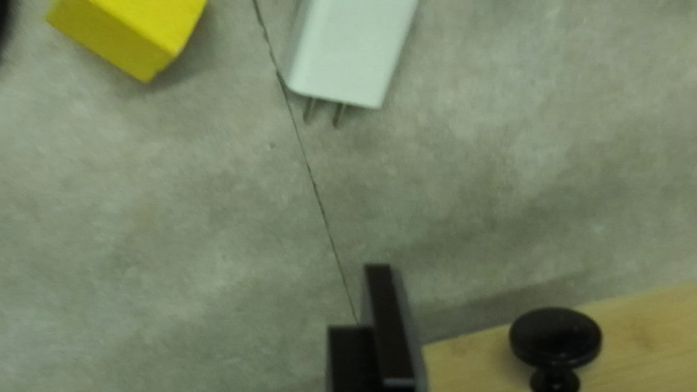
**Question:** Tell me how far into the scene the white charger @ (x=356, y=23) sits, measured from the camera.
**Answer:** 282 mm or so.

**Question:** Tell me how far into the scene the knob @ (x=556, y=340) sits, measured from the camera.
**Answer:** 259 mm or so.

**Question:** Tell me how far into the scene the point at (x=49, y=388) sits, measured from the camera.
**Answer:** 367 mm or so.

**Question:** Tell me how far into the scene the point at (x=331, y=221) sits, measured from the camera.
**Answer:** 354 mm or so.

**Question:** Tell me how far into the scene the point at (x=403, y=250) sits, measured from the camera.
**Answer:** 372 mm or so.

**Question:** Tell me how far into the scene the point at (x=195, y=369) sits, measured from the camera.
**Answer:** 382 mm or so.

